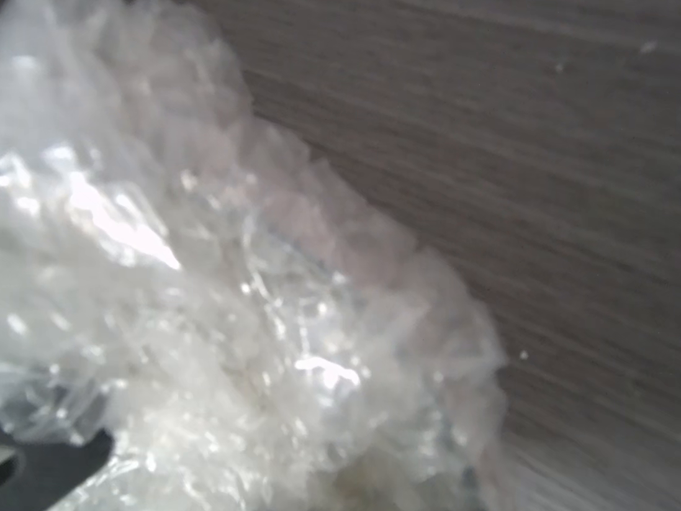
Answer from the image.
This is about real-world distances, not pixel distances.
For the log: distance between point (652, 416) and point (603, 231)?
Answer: 38 mm
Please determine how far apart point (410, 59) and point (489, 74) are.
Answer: 18 mm
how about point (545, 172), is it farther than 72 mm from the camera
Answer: yes
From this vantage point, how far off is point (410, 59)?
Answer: 103 mm
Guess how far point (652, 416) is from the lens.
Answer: 93 mm
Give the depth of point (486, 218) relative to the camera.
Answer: 101 mm
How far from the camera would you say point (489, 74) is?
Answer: 97 mm
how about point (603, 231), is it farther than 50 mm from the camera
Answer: yes
